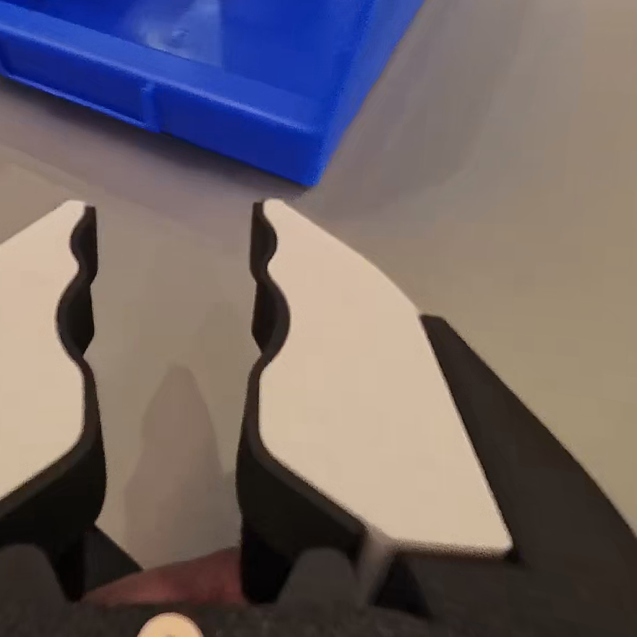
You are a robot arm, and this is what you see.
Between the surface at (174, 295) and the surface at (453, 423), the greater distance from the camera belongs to the surface at (174, 295).
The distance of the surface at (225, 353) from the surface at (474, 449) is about 5.0 in.
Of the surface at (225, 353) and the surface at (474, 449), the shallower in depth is the surface at (474, 449).
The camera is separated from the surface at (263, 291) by 4.0 in.
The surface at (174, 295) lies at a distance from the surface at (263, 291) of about 4.3 in.
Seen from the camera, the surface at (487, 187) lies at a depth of 9.3 in.
